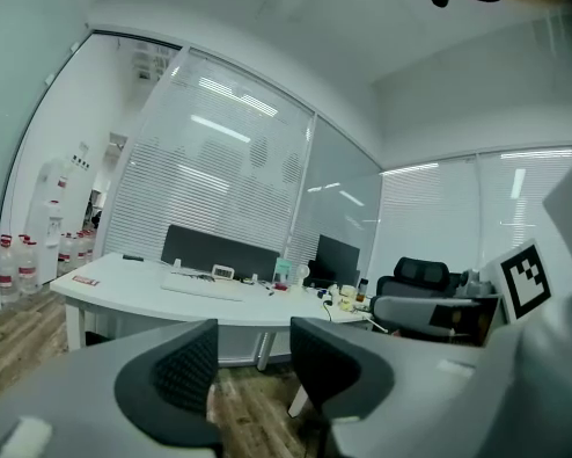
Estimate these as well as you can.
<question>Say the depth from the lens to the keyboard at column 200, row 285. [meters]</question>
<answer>0.71</answer>
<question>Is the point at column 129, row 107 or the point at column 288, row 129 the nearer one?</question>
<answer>point at column 288, row 129</answer>
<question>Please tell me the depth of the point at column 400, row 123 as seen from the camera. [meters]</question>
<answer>2.18</answer>
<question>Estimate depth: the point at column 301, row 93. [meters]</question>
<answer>1.51</answer>
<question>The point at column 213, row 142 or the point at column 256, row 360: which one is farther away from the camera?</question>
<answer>point at column 256, row 360</answer>
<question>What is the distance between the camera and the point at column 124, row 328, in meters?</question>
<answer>0.73</answer>
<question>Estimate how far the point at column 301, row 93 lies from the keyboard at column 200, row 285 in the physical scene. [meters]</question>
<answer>1.87</answer>
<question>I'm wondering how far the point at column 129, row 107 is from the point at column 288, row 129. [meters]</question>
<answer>2.66</answer>
